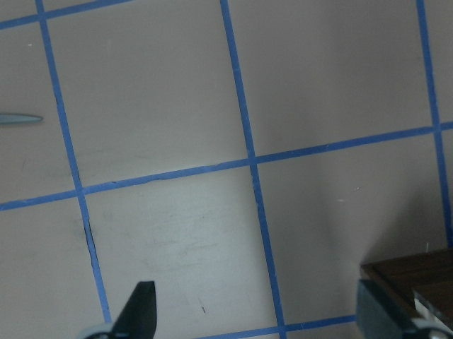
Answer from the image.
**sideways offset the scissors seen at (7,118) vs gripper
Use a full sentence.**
Taken left-right from the claw, the scissors seen at (7,118) is located 314 millimetres to the left.

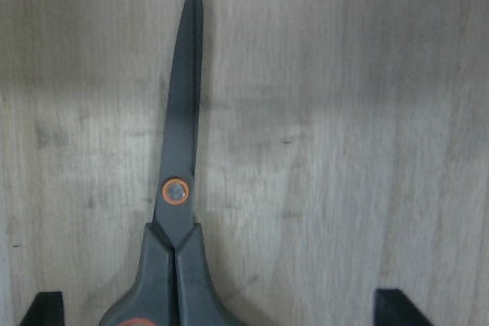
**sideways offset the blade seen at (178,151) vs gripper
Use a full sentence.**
Taken left-right from the claw, the blade seen at (178,151) is located 11 millimetres to the left.

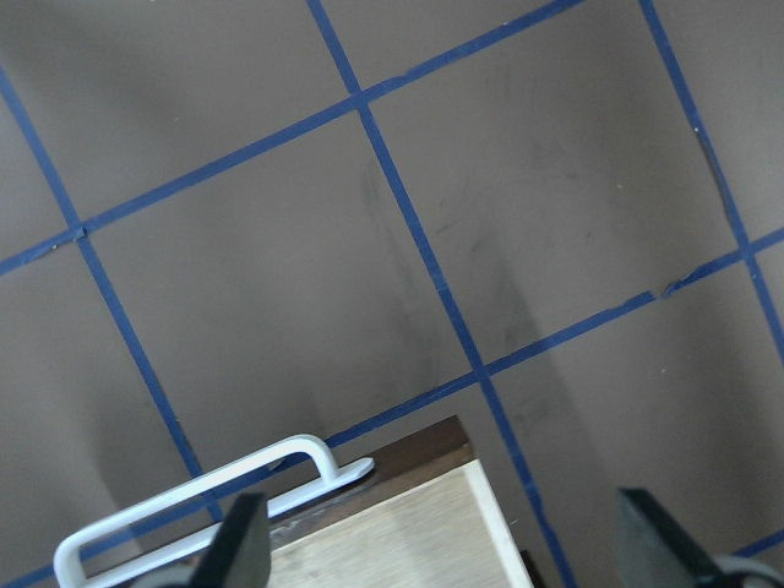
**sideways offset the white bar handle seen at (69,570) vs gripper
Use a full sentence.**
Taken left-right from the claw, the white bar handle seen at (69,570) is located 197 millimetres to the left.

